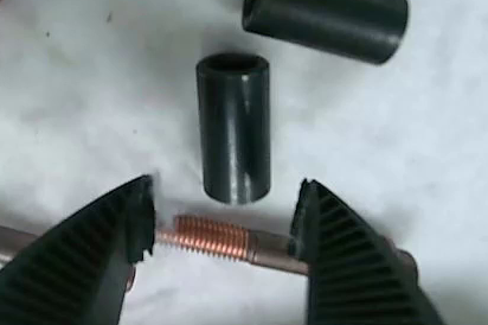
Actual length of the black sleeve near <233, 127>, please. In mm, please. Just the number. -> 38
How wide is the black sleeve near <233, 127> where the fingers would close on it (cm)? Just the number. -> 1.7
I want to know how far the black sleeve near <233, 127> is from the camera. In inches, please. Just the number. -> 5.0
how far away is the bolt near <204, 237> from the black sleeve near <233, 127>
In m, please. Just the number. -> 0.037
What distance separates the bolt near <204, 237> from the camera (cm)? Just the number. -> 14.7
